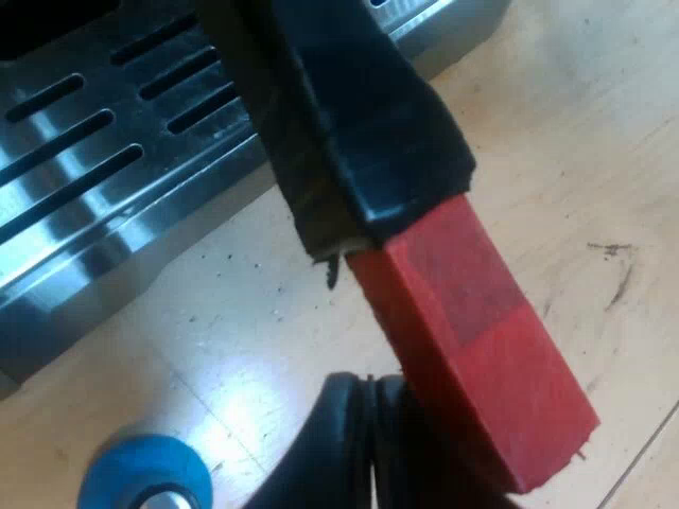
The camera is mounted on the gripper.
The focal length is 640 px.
I need to know: is pixel column 125, row 473 nearer the camera than the table seen at column 573, row 159 is? Write 1 for yes and 0 for no. 1
The blue tamper seen at column 143, row 477 — depth? Answer in a sentence. Its depth is about 0.237 meters.
Camera-wise, pixel column 99, row 240 or pixel column 372, row 355, which is closer? Answer in a sentence. Pixel column 99, row 240 is closer.
Depth reading at pixel column 174, row 192? Tell me briefly. About 0.239 meters from the camera.
Compute the depth of pixel column 337, row 86 in camera coordinates. Tell me briefly. Approximately 0.098 meters.
